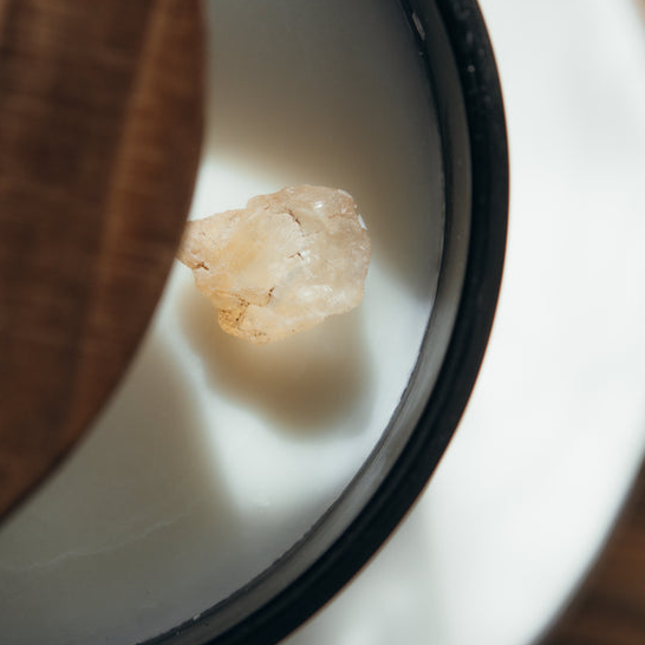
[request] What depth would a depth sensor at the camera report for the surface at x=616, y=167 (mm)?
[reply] 170 mm.
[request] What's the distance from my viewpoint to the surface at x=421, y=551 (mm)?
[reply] 171 mm.
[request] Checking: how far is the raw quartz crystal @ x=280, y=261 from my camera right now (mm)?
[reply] 156 mm.
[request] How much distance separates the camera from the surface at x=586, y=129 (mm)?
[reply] 170 mm.
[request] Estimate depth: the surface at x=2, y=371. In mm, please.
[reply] 116 mm.
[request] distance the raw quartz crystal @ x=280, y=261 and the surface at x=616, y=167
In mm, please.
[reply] 44 mm.
